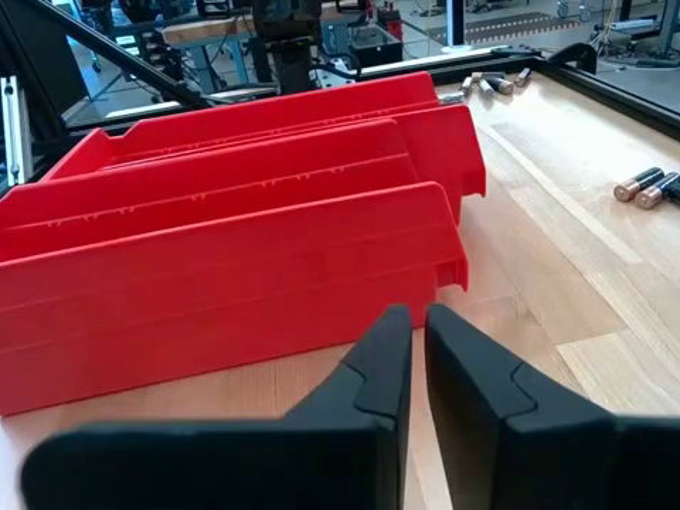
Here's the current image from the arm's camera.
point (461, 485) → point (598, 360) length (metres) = 0.198
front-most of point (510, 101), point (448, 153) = point (448, 153)
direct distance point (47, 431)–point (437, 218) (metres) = 0.241
